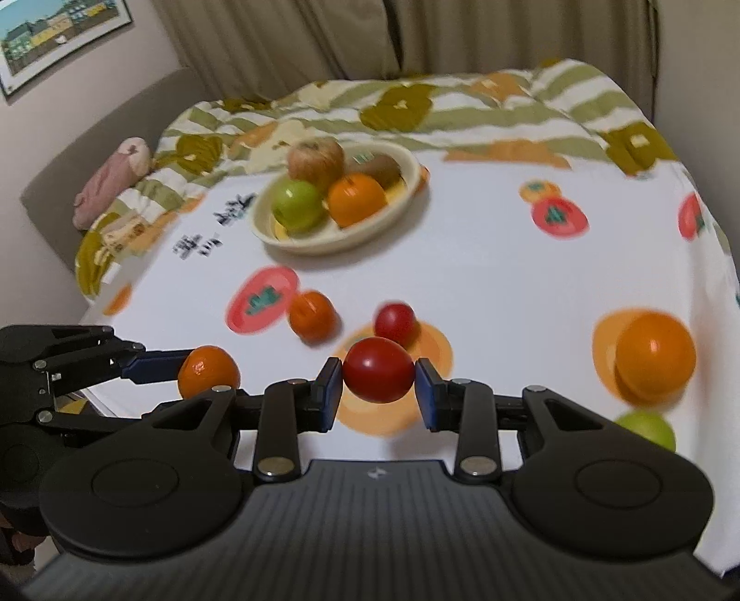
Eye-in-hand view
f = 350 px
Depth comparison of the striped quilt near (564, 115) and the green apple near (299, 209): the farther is the striped quilt.
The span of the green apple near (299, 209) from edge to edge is 0.055 m.
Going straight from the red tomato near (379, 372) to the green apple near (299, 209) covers 0.245 m.
